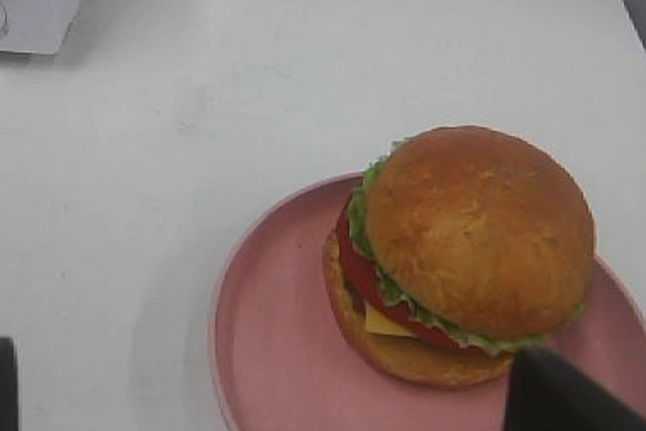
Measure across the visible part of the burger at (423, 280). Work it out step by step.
Real size ~ 11.7 cm
Edge pixels: (347, 341), (563, 168)
Apparent size = sqrt((563 - 347)**2 + (341 - 168)**2) = 277 px
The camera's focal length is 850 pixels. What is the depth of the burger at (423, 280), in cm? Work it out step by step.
Depth = focal length * real size / apparent size = 850 * 11.7 / 277 = 35.9 cm
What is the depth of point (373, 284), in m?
0.350
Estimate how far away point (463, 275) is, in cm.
32.7
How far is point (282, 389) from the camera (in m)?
0.368
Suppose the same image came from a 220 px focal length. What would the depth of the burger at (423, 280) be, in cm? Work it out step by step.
Depth = focal length * real size / apparent size = 220 * 11.7 / 277 = 9.3 cm
